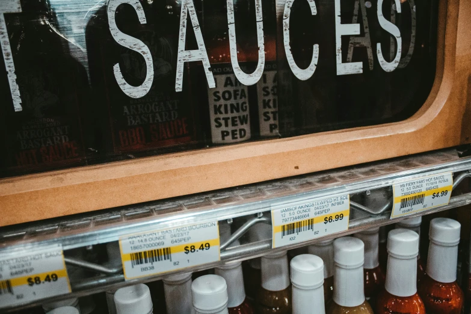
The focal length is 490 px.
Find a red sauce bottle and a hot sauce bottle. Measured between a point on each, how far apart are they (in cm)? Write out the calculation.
Red sauce bottle: at (416, 229), depth ≈ 45.9 cm
Hot sauce bottle: at (372, 264), depth ≈ 45.2 cm
Offset in the image plane ≈ 5.3 cm
Depth offset = 45.9 - 45.2 = 0.7 cm
Distance = √(offset in the image plane² + depth offset²) = √(5.3² + 0.7²) = 5.3 cm
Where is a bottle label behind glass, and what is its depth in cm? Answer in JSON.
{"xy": [228, 107], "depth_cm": 37.7}
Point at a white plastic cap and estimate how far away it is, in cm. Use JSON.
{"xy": [209, 293], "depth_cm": 34.4}
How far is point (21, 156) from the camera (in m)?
0.334
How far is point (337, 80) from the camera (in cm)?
41.1
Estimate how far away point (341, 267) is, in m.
0.389
